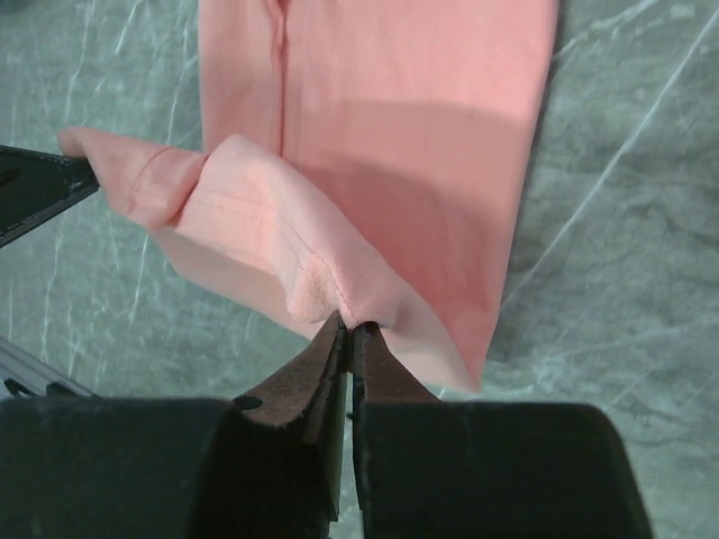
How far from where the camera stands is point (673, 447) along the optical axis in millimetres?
223

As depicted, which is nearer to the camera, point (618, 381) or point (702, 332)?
point (702, 332)

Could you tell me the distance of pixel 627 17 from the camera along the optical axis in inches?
7.65

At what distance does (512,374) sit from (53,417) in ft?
0.831

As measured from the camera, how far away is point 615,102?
0.667 ft

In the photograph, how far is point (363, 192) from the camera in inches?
10.53

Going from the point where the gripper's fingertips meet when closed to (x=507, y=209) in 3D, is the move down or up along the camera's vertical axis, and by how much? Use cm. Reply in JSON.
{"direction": "up", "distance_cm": 4.9}

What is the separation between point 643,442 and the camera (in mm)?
230

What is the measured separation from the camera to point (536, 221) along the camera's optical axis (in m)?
0.232

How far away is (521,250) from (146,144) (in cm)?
20.2

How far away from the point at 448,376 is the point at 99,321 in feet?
1.355

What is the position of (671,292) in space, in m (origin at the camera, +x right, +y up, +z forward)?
(0.145, -0.012, 0.209)

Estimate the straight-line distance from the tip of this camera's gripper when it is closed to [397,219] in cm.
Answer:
12.2

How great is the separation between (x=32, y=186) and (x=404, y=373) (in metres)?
0.219

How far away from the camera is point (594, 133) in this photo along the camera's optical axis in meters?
0.210

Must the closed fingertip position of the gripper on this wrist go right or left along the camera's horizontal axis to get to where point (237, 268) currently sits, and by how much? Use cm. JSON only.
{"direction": "left", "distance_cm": 5.9}

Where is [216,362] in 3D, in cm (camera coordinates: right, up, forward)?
(-13.3, -8.3, 38.6)

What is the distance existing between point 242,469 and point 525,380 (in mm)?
243

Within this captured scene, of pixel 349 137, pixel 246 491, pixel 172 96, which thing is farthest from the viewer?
pixel 172 96

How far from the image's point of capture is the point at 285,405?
0.238 ft

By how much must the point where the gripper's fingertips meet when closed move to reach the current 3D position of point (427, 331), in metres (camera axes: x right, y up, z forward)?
(0.029, -0.008, 0.031)

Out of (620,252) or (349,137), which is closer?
(620,252)

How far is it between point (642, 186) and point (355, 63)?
16.5 cm

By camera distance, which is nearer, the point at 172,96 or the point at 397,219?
the point at 397,219

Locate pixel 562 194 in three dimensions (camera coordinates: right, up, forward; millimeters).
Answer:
(98, 37, 223)

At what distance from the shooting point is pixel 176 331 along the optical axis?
40.4 centimetres

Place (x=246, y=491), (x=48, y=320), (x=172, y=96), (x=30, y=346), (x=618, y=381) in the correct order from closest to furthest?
(x=246, y=491)
(x=618, y=381)
(x=172, y=96)
(x=48, y=320)
(x=30, y=346)
